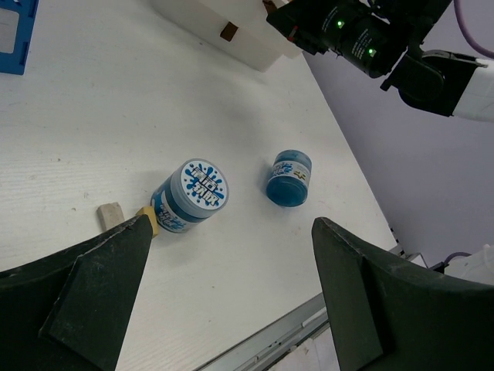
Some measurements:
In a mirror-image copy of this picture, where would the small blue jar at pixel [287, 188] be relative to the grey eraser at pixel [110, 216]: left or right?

left

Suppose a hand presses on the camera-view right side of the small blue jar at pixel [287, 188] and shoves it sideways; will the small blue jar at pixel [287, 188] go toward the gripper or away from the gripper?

toward the gripper

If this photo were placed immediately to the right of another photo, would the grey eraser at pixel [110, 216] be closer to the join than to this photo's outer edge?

yes

